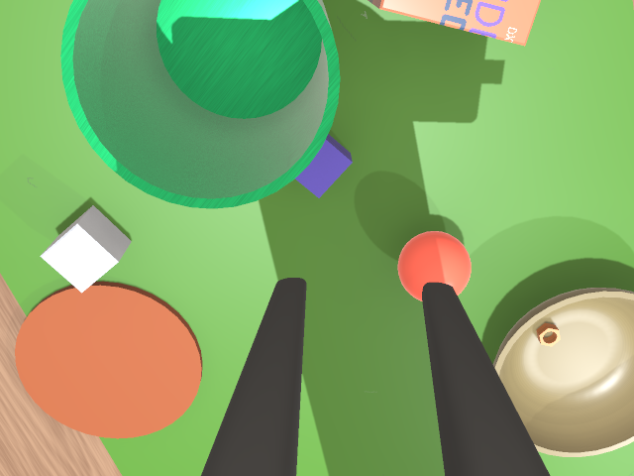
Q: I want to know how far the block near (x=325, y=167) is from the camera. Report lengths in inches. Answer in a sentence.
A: It's roughly 10.5 inches from the lens.
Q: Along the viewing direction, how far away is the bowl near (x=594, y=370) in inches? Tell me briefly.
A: 12.7 inches, roughly.
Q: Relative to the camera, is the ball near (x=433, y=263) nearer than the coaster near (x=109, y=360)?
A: yep
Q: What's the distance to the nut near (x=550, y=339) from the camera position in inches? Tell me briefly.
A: Roughly 12.2 inches.
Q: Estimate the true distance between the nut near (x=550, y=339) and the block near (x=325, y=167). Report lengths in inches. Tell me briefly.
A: About 5.7 inches.
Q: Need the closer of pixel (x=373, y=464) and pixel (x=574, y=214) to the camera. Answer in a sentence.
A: It's pixel (x=574, y=214).
